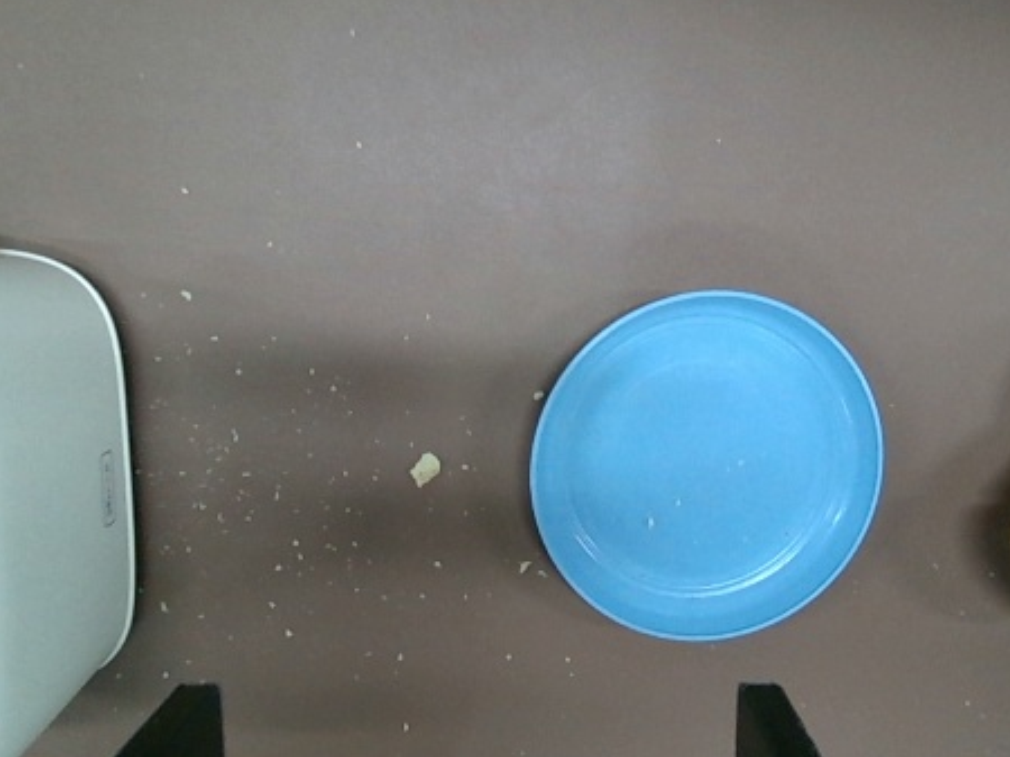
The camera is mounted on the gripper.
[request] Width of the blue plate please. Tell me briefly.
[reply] From the image, the width of the blue plate is estimated at 196 millimeters.
